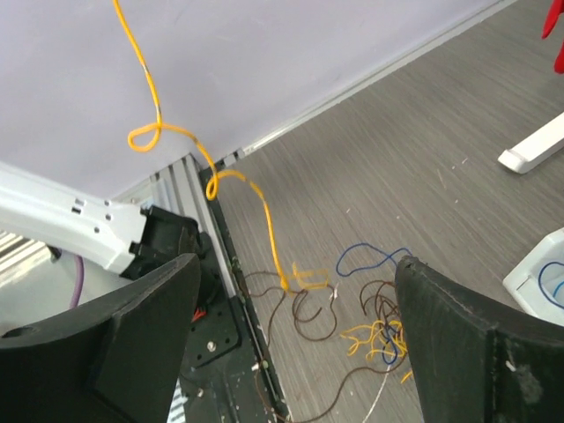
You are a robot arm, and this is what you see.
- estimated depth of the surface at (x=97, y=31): 56.0 centimeters
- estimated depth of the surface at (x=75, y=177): 70.1 centimeters
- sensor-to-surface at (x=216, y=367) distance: 45.6 centimeters
